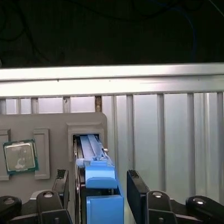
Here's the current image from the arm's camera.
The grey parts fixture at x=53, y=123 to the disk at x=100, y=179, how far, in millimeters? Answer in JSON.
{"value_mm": 150}
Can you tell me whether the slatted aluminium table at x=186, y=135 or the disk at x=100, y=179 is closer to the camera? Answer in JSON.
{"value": "disk"}
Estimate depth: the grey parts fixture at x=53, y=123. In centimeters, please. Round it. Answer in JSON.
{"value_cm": 27}
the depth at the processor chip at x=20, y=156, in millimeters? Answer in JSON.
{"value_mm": 253}
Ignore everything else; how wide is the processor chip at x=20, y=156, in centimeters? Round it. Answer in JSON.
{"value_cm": 4}
